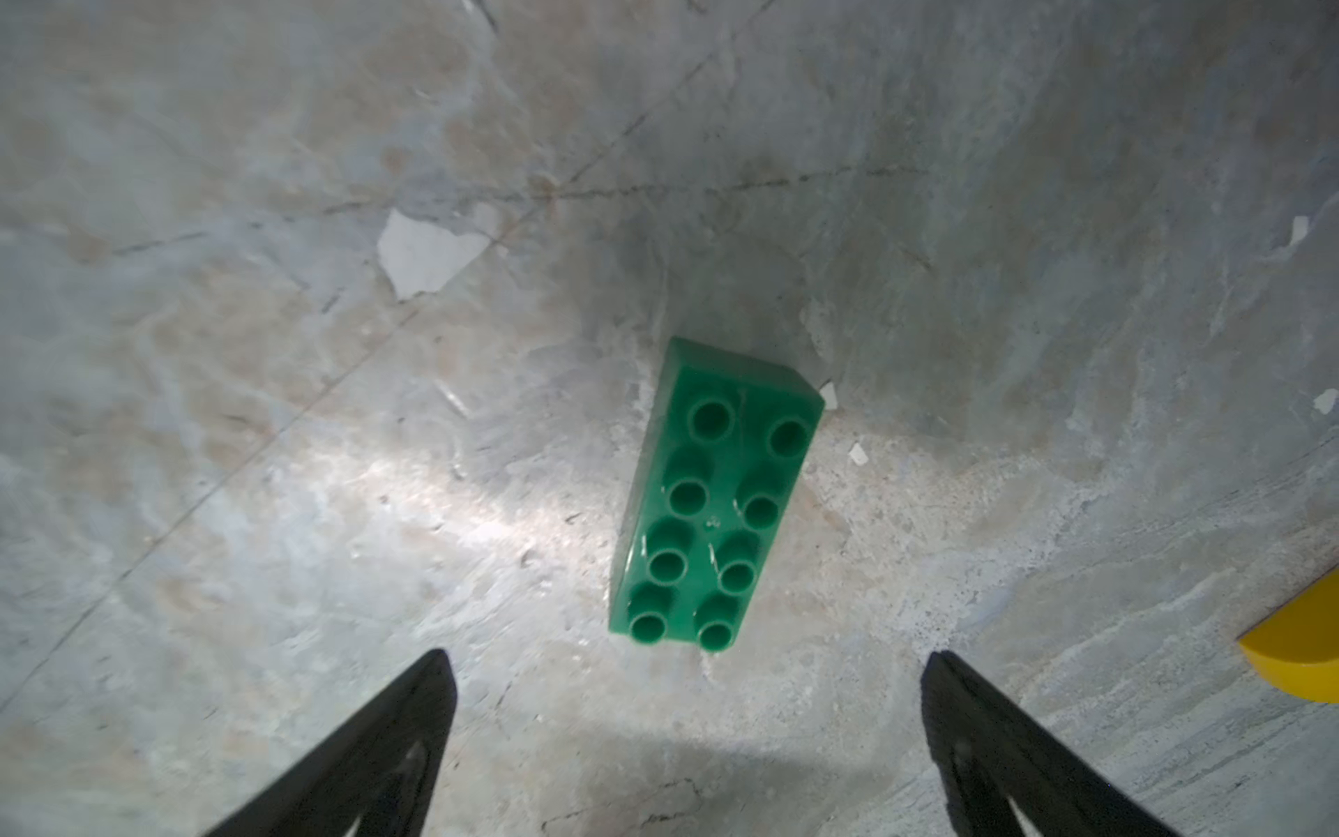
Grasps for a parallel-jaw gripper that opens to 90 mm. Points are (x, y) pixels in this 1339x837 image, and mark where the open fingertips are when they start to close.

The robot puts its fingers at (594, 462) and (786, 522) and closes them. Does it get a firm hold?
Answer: Yes

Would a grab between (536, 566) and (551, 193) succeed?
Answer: No

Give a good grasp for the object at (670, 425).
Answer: [[587, 465], [800, 508]]

